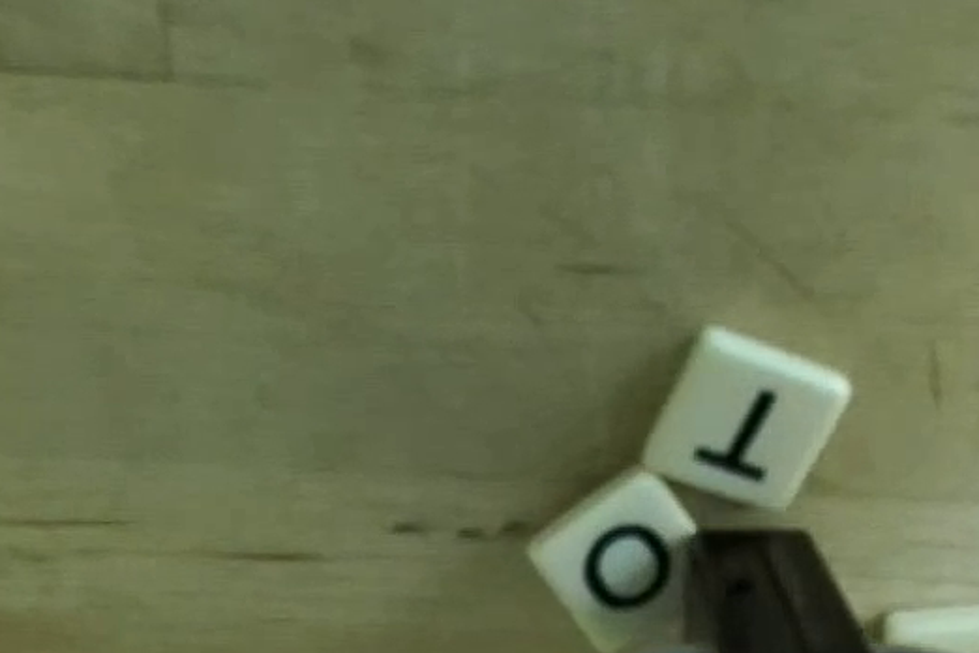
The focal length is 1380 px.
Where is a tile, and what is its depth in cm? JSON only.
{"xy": [756, 400], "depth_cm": 15.8}
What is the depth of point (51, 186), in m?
0.151
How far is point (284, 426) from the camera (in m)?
0.166
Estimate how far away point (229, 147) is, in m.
0.149
